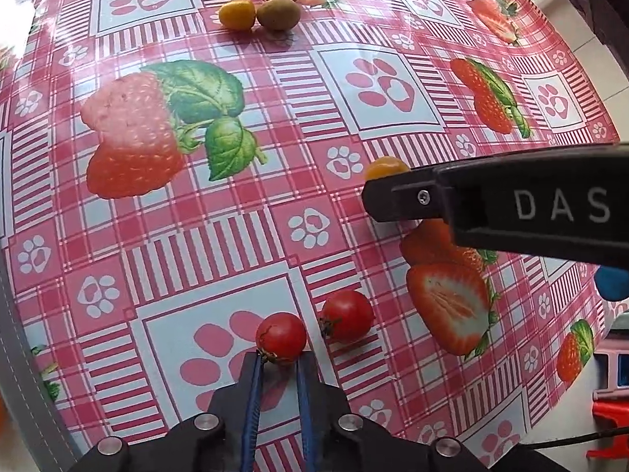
**Question:** With respect to the yellow tomato at pixel (383, 166), what is the relative position of the red cherry tomato at pixel (346, 317) along the camera's left/right, up/down and forward/back axes? Measure in mm. Roughly is fine.
**Answer:** 19 millimetres to the left, 65 millimetres down, 3 millimetres back

**Question:** Is the measured width of the red cherry tomato at pixel (346, 317) above 10 millimetres? Answer yes or no.
**Answer:** yes

